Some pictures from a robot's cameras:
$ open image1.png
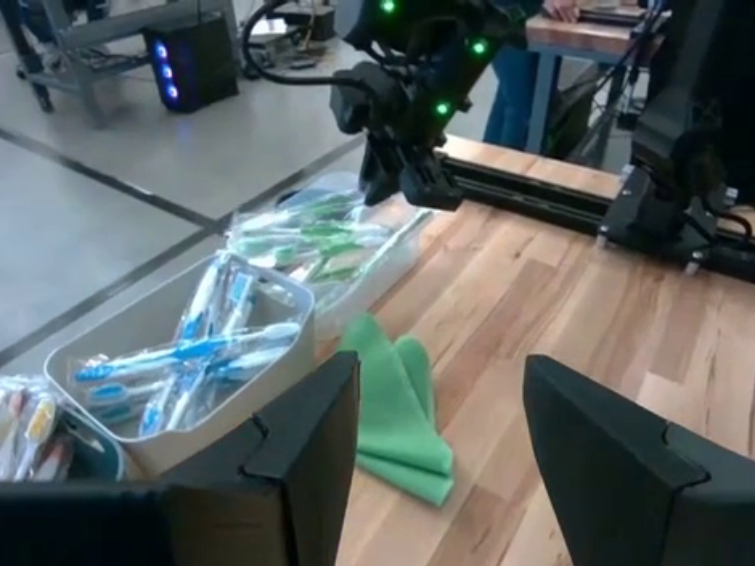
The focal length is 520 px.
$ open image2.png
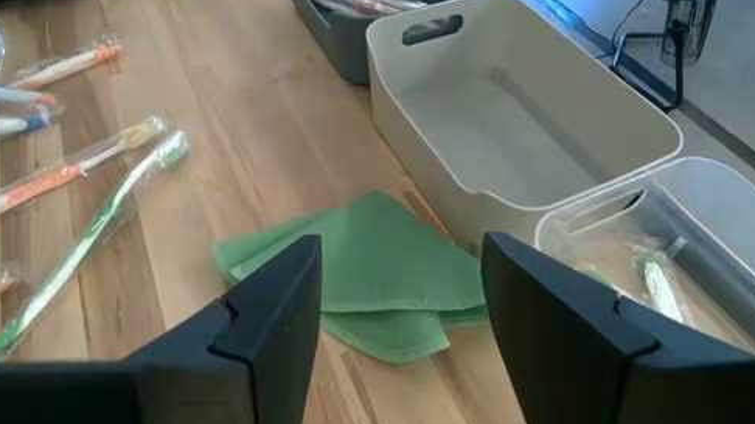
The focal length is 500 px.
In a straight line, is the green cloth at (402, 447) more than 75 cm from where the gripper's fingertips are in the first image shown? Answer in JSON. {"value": false}
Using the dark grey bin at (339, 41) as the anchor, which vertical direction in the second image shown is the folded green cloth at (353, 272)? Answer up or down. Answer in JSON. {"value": "down"}
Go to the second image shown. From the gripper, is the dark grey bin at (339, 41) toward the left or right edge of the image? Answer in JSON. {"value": "left"}
